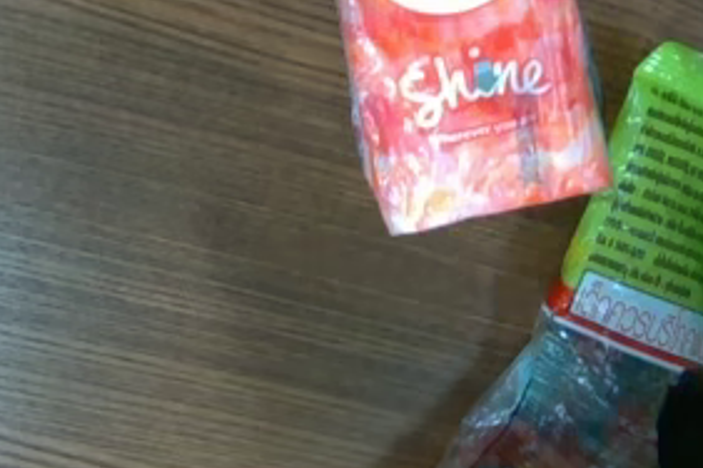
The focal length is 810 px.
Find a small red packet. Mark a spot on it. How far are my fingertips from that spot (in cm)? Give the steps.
Where the fingertips would meet: pixel (254, 415), depth ~ 9.5 cm
Small red packet: pixel (477, 123), depth ~ 18.0 cm
Ahead = object depth - fingertip depth = 18.0 - 9.5 = 8.5 cm
Right of the fingertips ~ 4.9 cm
Down from the fingertips ~ -3.5 cm
Straight-line distance = sqrt(ahead**2 + right**2 + down**2) = sqrt(8.5**2 + 4.9**2 + (-3.5)**2) = 10.4 cm
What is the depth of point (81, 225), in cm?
21.8
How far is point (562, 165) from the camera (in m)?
0.183
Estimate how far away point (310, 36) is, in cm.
20.8
